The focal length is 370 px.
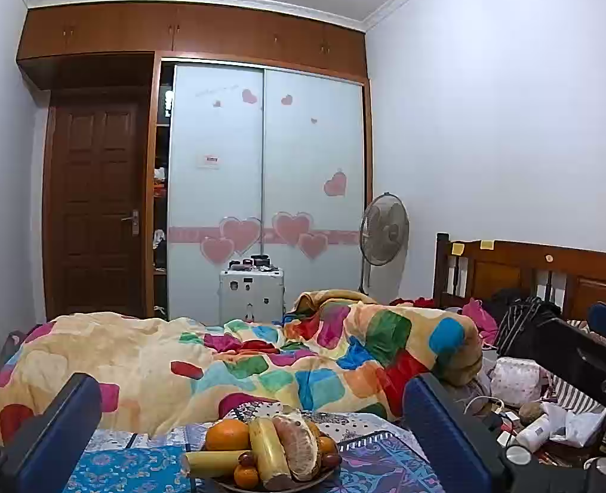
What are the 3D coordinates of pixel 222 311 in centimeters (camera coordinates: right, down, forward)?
(-44.5, 35.7, 198.6)

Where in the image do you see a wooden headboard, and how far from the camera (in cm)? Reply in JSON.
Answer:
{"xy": [563, 275], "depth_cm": 123.7}

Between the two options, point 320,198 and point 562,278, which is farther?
point 320,198

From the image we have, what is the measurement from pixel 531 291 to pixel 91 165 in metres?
2.990

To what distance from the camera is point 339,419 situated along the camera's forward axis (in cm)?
59.8

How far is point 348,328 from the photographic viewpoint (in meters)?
1.104

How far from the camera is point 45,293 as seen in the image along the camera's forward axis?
237.8 cm

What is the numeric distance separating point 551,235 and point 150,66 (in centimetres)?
260.9

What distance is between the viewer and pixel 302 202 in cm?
249.0

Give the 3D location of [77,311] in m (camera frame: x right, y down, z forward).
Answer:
(-1.772, 0.496, 2.484)

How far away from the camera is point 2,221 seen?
1773 millimetres

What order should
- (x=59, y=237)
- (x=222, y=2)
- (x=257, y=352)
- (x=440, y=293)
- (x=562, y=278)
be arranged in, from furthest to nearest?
(x=59, y=237), (x=222, y=2), (x=440, y=293), (x=562, y=278), (x=257, y=352)

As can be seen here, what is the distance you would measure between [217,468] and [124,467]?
149 millimetres

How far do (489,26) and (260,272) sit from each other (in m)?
1.866

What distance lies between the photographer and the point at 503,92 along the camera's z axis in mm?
1471

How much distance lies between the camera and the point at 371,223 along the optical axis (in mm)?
2085

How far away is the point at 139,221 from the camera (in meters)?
2.644

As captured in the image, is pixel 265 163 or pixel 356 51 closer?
pixel 265 163
